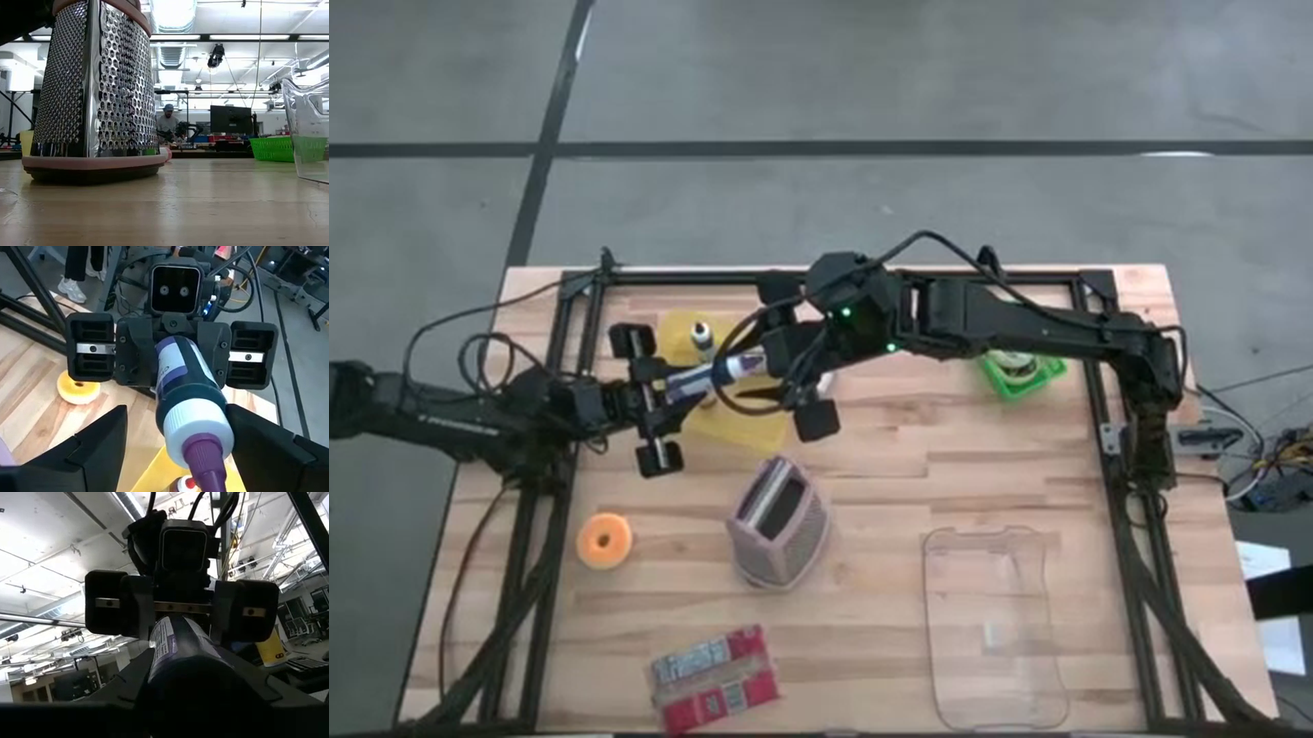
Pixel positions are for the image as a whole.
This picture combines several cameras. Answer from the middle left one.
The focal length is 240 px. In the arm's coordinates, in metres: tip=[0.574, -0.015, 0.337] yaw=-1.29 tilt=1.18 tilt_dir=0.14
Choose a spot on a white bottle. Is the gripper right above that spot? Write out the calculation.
White bottle: pixel (184, 386)
Going straight down, the gripper lands at: (181, 417)
Offset right in the picture ≈ -0.004 m
Offset up in the picture ≈ 0.006 m
Picture right, in the arm's axes = (cos(yaw), sin(yaw)) = (cos(-1.29), sin(-1.29)) = (0.277, -0.961)
Picture up, in the arm's axes = (-sin(yaw), cos(yaw)) = (0.961, 0.277)
Move = offset right * picture right + offset up * picture up = -0.004 * (0.277, -0.961) + 0.006 * (0.961, 0.277) = (0.005, 0.006) m
Target = tip + move = (0.574, -0.015) + (0.005, 0.006) = (0.579, -0.009) m
Distance to move = sqrt(0.005^2 + 0.006^2) = 0.008 m
Lined up (within 0.02 m)? 0.008 < 0.02, so yes
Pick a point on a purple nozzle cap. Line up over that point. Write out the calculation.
Purple nozzle cap: pixel (208, 466)
Going straight down, the gripper lands at: (181, 417)
Offset right in the picture ≈ 0.001 m
Offset up in the picture ≈ -0.029 m
Picture right, in the arm's axes = (cos(yaw), sin(yaw)) = (cos(-1.29), sin(-1.29)) = (0.277, -0.961)
Picture up, in the arm's axes = (-sin(yaw), cos(yaw)) = (0.961, 0.277)
Move = offset right * picture right + offset up * picture up = 0.001 * (0.277, -0.961) + (-0.029) * (0.961, 0.277) = (-0.028, -0.009) m
Target = tip + move = (0.574, -0.015) + (-0.028, -0.009) = (0.546, -0.024) m
Distance to move = sqrt((-0.028)^2 + (-0.009)^2) = 0.029 m
Lined up already (within 0.02 m)? 0.029 >= 0.02, so no
